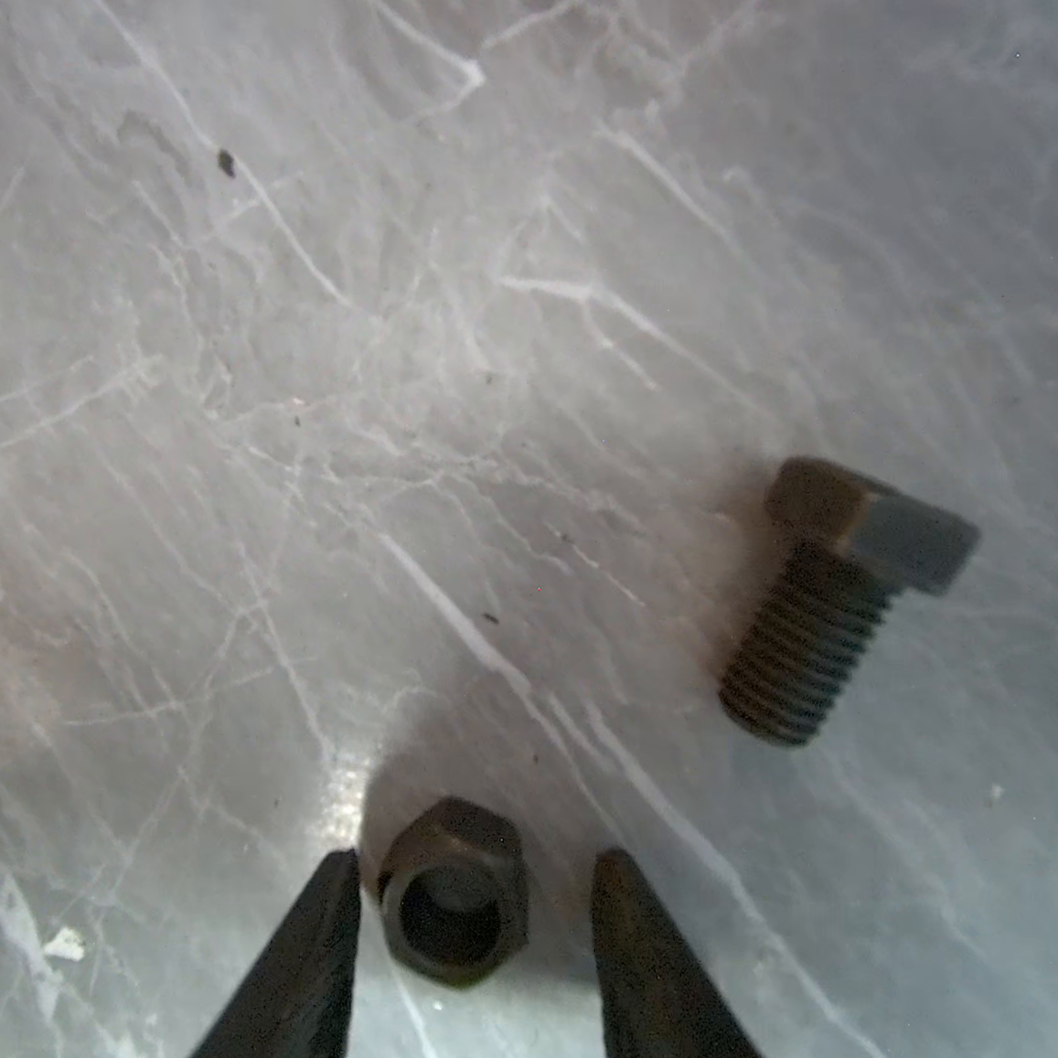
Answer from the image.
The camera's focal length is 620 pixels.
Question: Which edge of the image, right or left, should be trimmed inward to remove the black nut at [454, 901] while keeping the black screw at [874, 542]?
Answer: Left

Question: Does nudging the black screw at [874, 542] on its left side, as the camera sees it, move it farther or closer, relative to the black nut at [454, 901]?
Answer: Farther

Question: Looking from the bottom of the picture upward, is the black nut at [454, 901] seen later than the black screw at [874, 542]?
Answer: No

